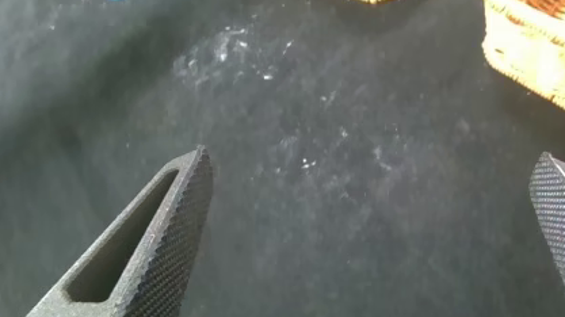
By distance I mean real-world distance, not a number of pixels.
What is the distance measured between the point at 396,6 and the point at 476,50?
0.279 ft

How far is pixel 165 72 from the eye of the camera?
46.1cm

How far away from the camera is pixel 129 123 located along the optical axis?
0.451 m

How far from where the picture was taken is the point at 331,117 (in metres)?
0.348

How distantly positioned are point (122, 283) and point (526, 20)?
244mm

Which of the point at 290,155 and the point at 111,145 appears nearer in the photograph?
the point at 290,155

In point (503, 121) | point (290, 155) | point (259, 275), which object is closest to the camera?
point (503, 121)

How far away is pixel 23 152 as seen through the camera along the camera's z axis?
0.506m

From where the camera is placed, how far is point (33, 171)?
485 millimetres

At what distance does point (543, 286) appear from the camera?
23.0 cm

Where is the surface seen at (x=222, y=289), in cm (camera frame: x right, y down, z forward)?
(-4.3, 9.6, 32.6)

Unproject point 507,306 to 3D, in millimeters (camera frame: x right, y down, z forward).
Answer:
(130, 85, 234)

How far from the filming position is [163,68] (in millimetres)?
465

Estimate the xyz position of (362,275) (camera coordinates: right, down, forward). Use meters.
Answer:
(0.053, 0.077, 0.283)

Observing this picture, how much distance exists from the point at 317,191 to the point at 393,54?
126mm

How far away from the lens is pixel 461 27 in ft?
1.083

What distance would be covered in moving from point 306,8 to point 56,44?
1.091 ft

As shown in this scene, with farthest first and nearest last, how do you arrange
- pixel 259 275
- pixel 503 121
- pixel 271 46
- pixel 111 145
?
pixel 111 145 > pixel 271 46 > pixel 259 275 > pixel 503 121

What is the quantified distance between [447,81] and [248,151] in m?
0.166

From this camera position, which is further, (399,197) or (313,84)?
(313,84)

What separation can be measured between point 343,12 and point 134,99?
223 mm

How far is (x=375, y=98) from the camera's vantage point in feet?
1.104

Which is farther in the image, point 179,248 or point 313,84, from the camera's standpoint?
point 313,84
